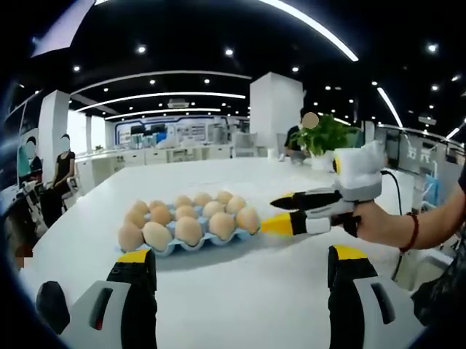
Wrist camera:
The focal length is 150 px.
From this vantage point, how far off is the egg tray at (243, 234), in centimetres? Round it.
23 cm.

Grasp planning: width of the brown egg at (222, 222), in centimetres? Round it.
4 cm.

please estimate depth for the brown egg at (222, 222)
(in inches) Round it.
9 in.

